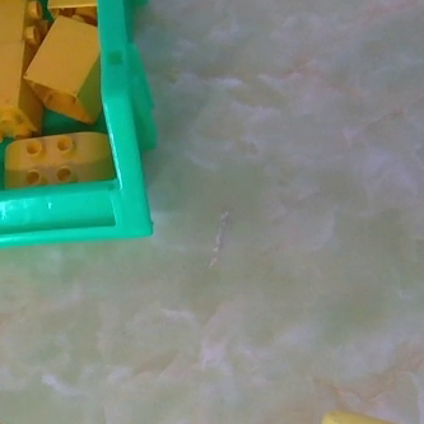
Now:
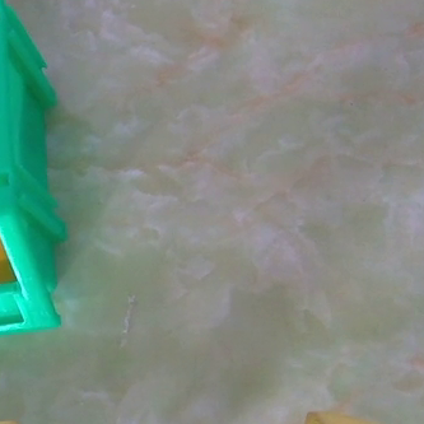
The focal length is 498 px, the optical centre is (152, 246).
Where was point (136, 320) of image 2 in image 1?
[229, 238]
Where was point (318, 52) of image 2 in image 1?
out of view
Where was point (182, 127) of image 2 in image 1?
[288, 36]
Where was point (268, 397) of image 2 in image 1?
[371, 329]
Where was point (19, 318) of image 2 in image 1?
[111, 221]
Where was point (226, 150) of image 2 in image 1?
[337, 63]
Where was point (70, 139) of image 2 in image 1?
[161, 42]
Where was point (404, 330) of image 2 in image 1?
out of view
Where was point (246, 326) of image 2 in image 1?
[351, 252]
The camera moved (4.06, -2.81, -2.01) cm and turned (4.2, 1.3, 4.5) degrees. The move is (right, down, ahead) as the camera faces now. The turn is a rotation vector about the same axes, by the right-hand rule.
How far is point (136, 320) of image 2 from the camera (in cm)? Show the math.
Match in image 1: (229, 238)
Lens distortion: small
Without the rotation = (229, 238) rotated by (-4.2, -1.3, -4.5) degrees = (218, 269)
Shift in x = 218 - 136 = 82 px
Pixels from centre = 218 - 152 = 66 px
Depth = (focal length * move right - pixels from centre * move ahead) / shift = (498 * 4.06 - 66 * (-2.01)) / 82 = (2021.88 - (-132.66)) / 82 = 2154.54 / 82 = 26.3 cm
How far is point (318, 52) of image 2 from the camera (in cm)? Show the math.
Match in image 1: out of view, so can't triangulate
Estimated depth ~ 28.9 cm
